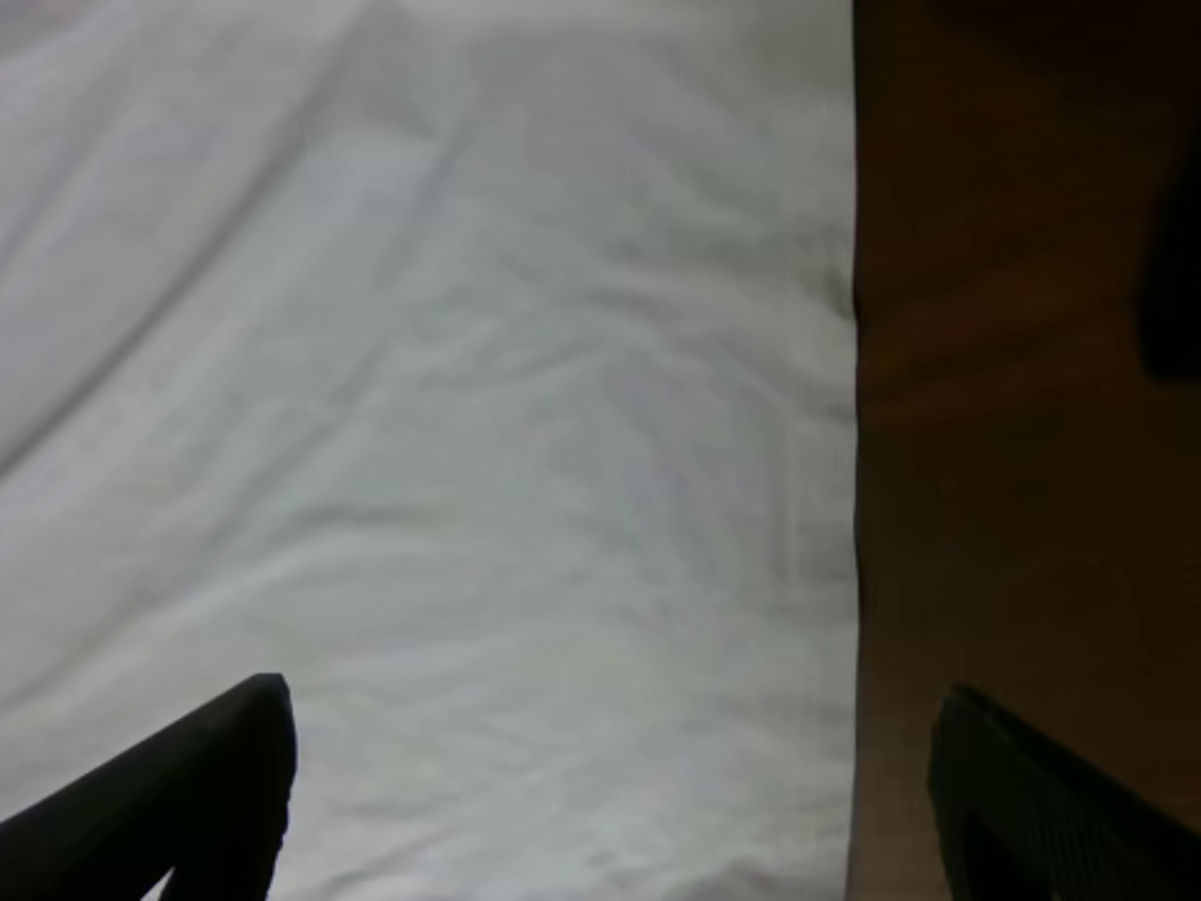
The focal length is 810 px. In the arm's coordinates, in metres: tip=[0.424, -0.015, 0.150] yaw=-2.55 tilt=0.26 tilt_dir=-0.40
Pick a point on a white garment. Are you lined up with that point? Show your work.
White garment: pixel (339, 324)
Spot straight below the gripper: (691, 451)
Offset right in the picture ≈ -0.113 m
Offset up in the picture ≈ 0.038 m
Picture right, in the arm's axes = (cos(yaw), sin(yaw)) = (cos(-2.55), sin(-2.55)) = (-0.830, -0.558)
Picture up, in the arm's axes = (-sin(yaw), cos(yaw)) = (0.558, -0.830)
Move = offset right × picture right + offset up × picture up = -0.113 × (-0.830, -0.558) + 0.038 × (0.558, -0.830) = (0.115, 0.032) m
Goal = tip + move = (0.424, -0.015) + (0.115, 0.032) = (0.539, 0.017) m
Distance to move = √(0.115² + 0.032²) = 0.119 m
Lined up (within 0.02 m)? 0.119 ≥ 0.02, so no
